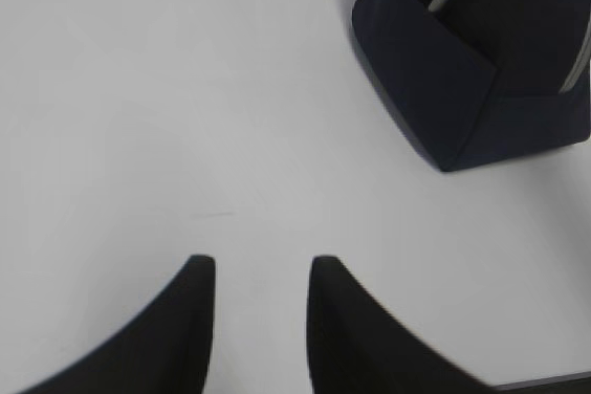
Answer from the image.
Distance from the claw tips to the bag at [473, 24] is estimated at 329 millimeters.
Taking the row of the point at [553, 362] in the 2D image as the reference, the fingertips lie above it.
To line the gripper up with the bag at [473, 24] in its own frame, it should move 154 millimeters to the right and 36 millimeters up.
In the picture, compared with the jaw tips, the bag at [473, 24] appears higher.
